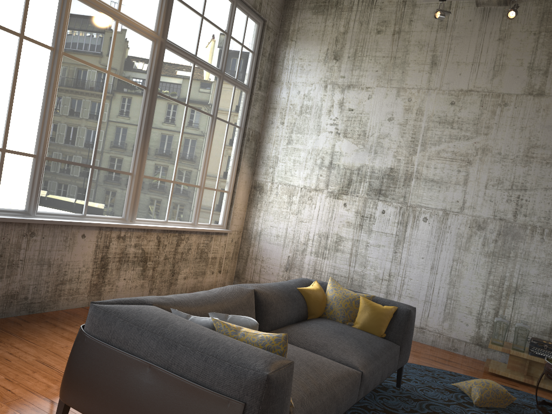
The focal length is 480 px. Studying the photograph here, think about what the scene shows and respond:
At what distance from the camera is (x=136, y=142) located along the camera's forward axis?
5714 mm

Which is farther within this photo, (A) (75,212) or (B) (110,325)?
(A) (75,212)

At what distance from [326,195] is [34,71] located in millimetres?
4336

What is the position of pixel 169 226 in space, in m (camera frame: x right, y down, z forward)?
(-1.43, 0.05, 6.44)

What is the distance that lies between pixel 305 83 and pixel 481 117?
2.73 metres

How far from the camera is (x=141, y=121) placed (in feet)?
18.7

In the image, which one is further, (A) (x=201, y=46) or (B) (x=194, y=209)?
(B) (x=194, y=209)

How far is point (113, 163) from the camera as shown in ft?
18.0

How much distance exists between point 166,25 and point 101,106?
1383 mm

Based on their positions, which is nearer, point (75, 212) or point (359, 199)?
point (75, 212)

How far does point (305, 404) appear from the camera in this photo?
2633mm

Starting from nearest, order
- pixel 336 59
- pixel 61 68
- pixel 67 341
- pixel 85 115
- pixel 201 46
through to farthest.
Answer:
pixel 67 341 < pixel 61 68 < pixel 85 115 < pixel 201 46 < pixel 336 59

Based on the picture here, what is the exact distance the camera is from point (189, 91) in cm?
636

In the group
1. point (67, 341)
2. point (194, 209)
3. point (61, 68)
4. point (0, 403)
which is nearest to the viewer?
point (0, 403)

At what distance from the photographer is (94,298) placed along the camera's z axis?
217 inches

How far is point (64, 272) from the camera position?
16.7ft

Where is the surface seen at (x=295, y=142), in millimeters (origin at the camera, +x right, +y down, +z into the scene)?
(316, -1292, 7683)

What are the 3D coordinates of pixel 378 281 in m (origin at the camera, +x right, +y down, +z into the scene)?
(1.49, 0.86, 6.95)

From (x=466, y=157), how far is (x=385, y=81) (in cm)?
163

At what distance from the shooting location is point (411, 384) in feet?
15.8

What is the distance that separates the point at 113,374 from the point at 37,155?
2963 mm

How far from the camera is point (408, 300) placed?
6.75 metres

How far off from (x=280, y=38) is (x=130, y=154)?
363 cm
